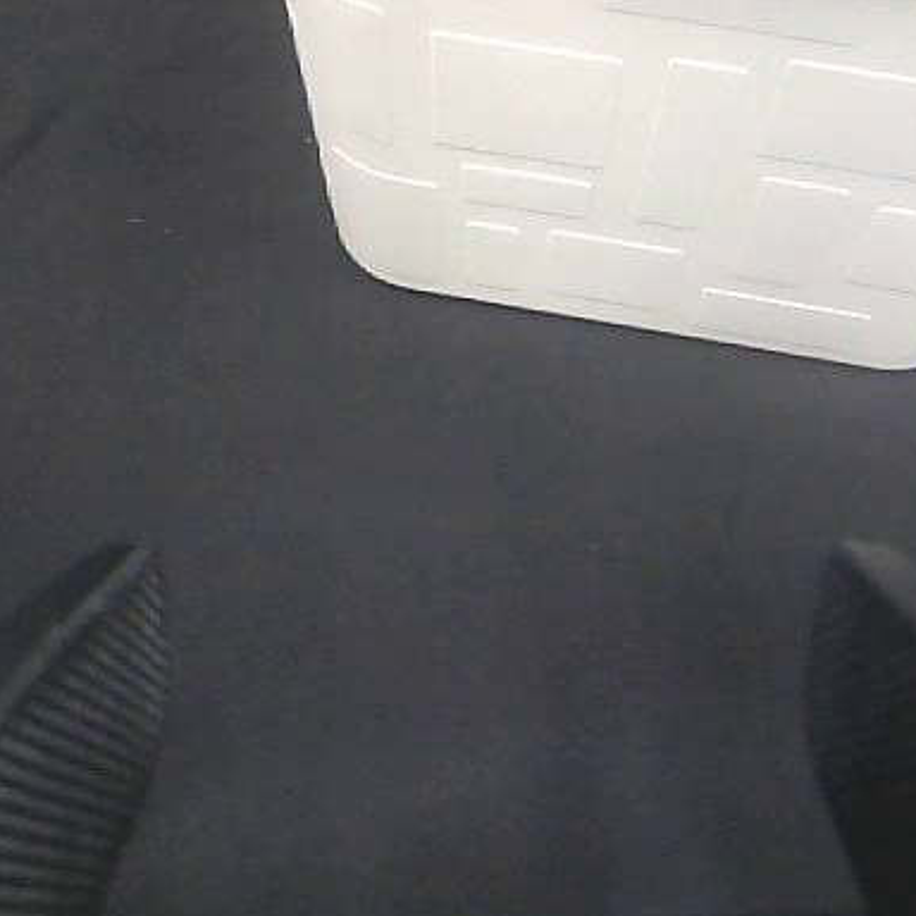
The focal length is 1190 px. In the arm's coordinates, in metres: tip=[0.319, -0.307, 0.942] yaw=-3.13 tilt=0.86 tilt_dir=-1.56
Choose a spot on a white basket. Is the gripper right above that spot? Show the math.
White basket: pixel (728, 96)
Spot straight below the gripper: (467, 838)
Offset right in the picture ≈ 0.061 m
Offset up in the picture ≈ 0.152 m
Picture right, in the arm's axes = (cos(yaw), sin(yaw)) = (cos(-3.13), sin(-3.13)) = (-1.000, -0.012)
Picture up, in the arm's axes = (-sin(yaw), cos(yaw)) = (0.012, -1.000)
Move = offset right × picture right + offset up × picture up = 0.061 × (-1.000, -0.012) + 0.152 × (0.012, -1.000) = (-0.059, -0.153) m
Target = tip + move = (0.319, -0.307) + (-0.059, -0.153) = (0.260, -0.460) m
Distance to move = √((-0.059)² + (-0.153)²) = 0.164 m
Lined up (within 0.02 m)? 0.164 ≥ 0.02, so no
